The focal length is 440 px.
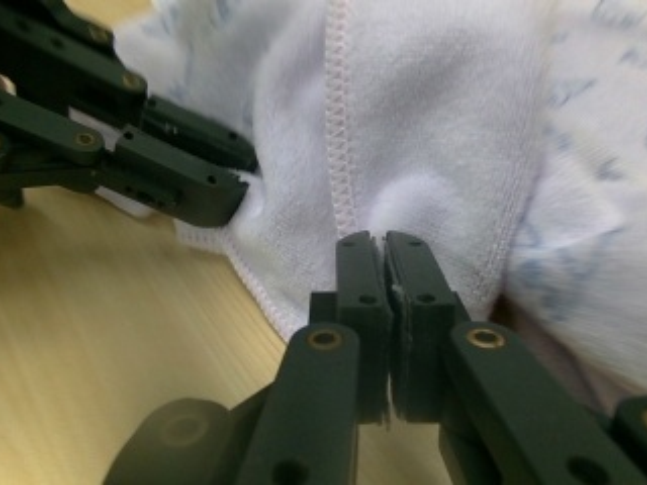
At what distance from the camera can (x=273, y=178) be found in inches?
5.84

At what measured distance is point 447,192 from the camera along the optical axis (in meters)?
0.122

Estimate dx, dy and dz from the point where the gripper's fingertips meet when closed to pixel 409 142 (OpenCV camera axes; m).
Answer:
(0.013, -0.036, 0.018)

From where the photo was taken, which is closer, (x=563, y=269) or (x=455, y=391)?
(x=455, y=391)

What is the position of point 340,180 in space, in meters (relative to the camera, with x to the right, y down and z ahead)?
(0.005, -0.018, 0.131)

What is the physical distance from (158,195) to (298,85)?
0.062 meters

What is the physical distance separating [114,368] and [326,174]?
0.108m

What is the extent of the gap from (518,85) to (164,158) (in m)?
0.115

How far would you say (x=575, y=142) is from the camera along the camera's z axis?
0.433ft

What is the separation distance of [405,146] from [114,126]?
114mm

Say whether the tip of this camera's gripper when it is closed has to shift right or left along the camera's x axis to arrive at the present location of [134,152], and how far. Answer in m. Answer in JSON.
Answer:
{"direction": "left", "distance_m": 0.076}

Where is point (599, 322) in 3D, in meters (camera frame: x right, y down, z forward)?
(0.064, 0.018, 0.099)

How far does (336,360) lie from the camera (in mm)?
64

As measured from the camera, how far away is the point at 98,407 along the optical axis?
15.9 cm

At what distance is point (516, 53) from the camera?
125mm

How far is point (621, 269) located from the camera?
9.7 centimetres

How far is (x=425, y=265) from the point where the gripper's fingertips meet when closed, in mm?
24

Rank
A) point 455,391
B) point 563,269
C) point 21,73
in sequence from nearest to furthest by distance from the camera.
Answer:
point 455,391 < point 563,269 < point 21,73

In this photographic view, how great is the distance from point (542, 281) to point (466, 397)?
5.8 cm

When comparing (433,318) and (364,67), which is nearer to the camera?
(433,318)

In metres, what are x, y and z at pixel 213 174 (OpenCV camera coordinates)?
(-0.038, -0.024, 0.155)

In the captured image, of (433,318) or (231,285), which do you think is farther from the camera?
(231,285)

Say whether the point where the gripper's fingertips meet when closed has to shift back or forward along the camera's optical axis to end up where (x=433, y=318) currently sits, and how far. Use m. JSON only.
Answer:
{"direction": "back", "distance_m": 0.034}

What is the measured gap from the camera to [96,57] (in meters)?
0.161

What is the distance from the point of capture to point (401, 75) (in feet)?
0.410

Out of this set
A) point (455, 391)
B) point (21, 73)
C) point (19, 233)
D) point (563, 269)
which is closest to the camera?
point (455, 391)

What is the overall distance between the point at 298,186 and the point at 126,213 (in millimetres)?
112
